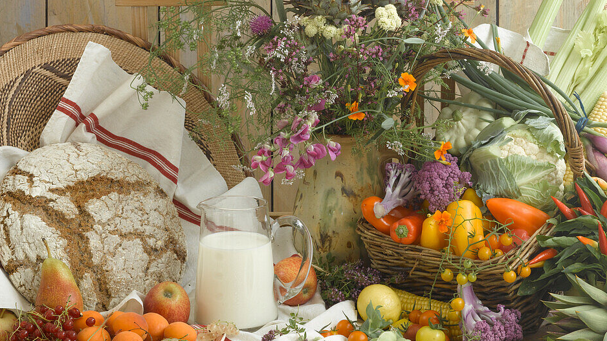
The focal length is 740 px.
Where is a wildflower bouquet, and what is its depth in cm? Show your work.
Pixel: (320, 46)
Endpoints: (137, 88), (485, 11)
Apparent size = √((485 - 137)² + (88 - 11)²) = 356 px
Actual size ≈ 57.4 cm
Distance from the camera = focal length × actual size / apparent size = 740 × 57.4 / 356 = 119.3 cm
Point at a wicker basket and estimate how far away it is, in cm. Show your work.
Pixel: (492, 268)
Endpoints: (449, 298), (515, 63)
Apparent size = √((515 - 449)² + (298 - 63)²) = 244 px
Actual size ≈ 37.2 cm
Distance from the camera = focal length × actual size / apparent size = 740 × 37.2 / 244 = 112.8 cm
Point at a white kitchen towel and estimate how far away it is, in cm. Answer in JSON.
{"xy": [123, 134], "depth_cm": 134.0}
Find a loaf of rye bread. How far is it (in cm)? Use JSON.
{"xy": [87, 224], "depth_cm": 117.8}
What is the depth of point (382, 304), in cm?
112.2
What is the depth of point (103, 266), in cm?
116.8
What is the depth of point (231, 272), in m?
1.09
